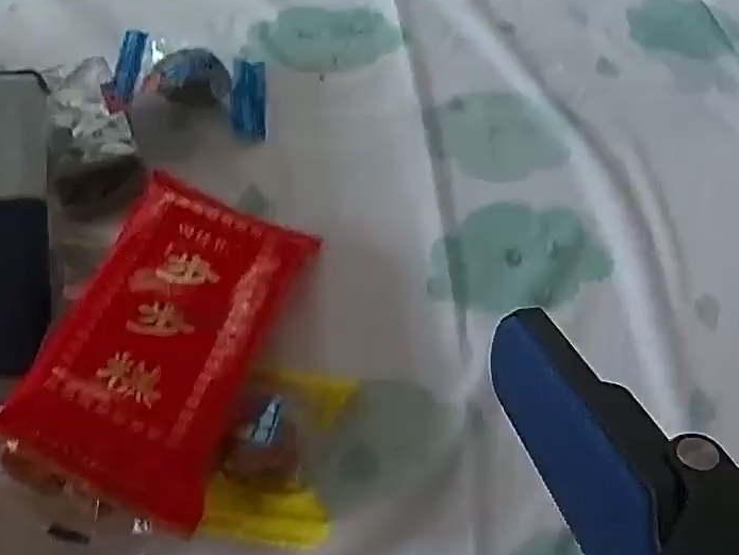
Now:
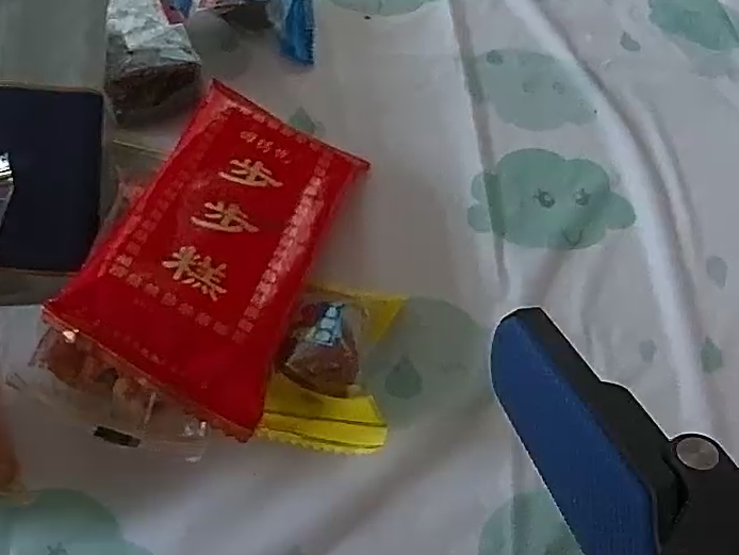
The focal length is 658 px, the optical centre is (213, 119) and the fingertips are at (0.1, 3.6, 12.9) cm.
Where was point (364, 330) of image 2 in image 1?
[309, 423]
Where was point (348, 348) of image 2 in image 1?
[288, 445]
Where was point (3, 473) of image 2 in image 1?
out of view
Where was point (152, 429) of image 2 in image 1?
[102, 528]
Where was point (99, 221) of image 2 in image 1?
[47, 324]
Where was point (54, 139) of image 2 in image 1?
out of view
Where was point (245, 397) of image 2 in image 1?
[184, 499]
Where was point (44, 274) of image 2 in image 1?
out of view
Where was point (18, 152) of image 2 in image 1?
out of view
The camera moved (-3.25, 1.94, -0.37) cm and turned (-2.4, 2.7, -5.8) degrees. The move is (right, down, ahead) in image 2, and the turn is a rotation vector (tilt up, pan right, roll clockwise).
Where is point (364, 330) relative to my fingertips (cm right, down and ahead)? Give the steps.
Same point in image 1: (309, 423)
Lens distortion: large, but it has little effect on this depth
Corrected for the turn = (309, 423) rotated by (2.4, -2.7, 5.8) degrees = (247, 395)
Parallax in x = 247 - 364 = -117 px
Pixels from centre = 247 - 213 = 34 px
Depth = (focal length * move right - pixels from centre * move ahead) / parallax = (658 * (-3.25) - 34 * (-0.37)) / (-117) = (-2138.5 - (-12.58)) / (-117) = -2125.92 / (-117) = 18.2 cm
Right of the camera ~ 4.4 cm
Down from the camera ~ 6.2 cm
From the fingertips = (right, down, depth) - fingertips = (4.4, 6.2, 18.2) - (0.1, 3.6, 12.9) = (4.3, 2.6, 5.3) cm
If I closed now, would that point be between the fingertips? no
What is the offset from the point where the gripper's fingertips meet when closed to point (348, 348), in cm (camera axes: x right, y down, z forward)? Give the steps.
Same point in image 1: (288, 445)
Lens distortion: large, but it has little effect on this depth
Corrected for the turn = (288, 445) rotated by (2.4, -2.7, 5.8) degrees = (224, 415)
Parallax in x = 224 - 348 = -124 px
Pixels from centre = 224 - 213 = 11 px
Depth = (focal length * move right - pixels from centre * move ahead) / parallax = (658 * (-3.25) - 11 * (-0.37)) / (-124) = (-2138.5 - (-4.07)) / (-124) = -2134.43 / (-124) = 17.2 cm
Right of the camera ~ 3.8 cm
Down from the camera ~ 6.4 cm
From the fingertips = (right, down, depth) - fingertips = (3.8, 6.4, 17.2) - (0.1, 3.6, 12.9) = (3.7, 2.8, 4.3) cm
If I closed now, would that point be between the fingertips? no
